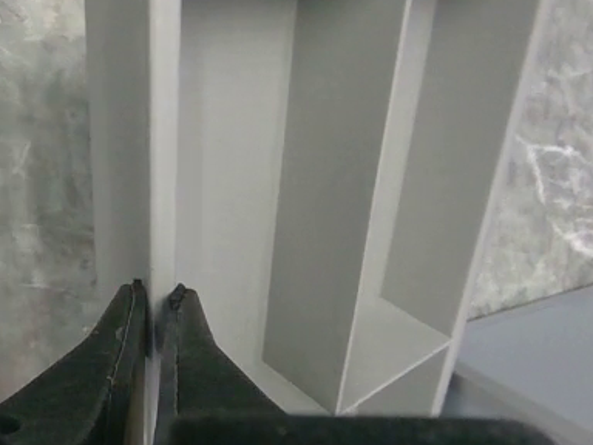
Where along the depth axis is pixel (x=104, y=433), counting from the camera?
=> 69mm
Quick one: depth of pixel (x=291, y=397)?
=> 210mm
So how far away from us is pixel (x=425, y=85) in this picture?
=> 222mm
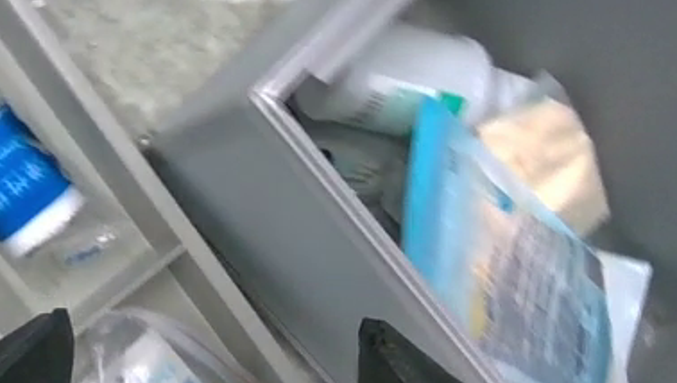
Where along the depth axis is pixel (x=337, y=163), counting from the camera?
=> 328mm
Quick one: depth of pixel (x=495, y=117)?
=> 325mm
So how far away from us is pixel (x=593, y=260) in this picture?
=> 353mm
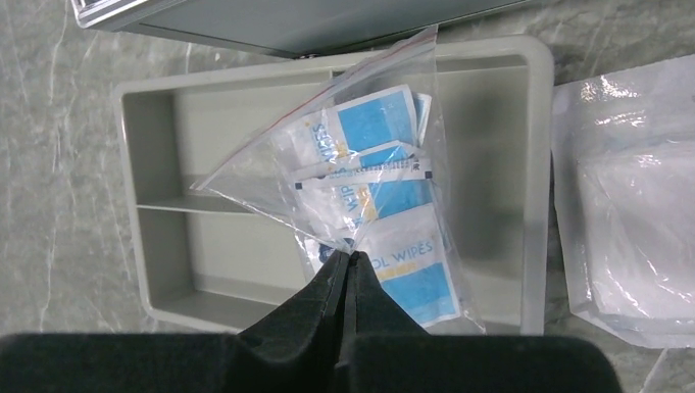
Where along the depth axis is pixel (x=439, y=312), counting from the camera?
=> 168mm
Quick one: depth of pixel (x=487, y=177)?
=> 198mm
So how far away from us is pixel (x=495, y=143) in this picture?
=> 194mm
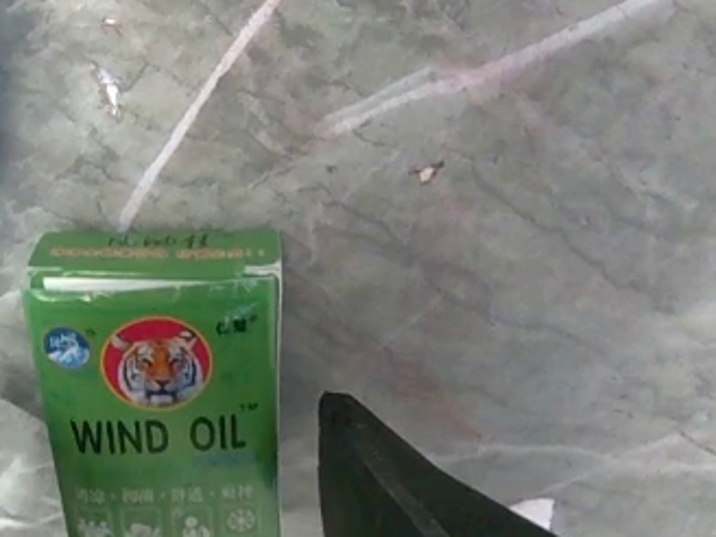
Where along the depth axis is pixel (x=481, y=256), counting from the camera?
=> 145mm
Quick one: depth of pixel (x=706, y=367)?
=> 157mm
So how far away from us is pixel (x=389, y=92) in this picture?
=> 130mm
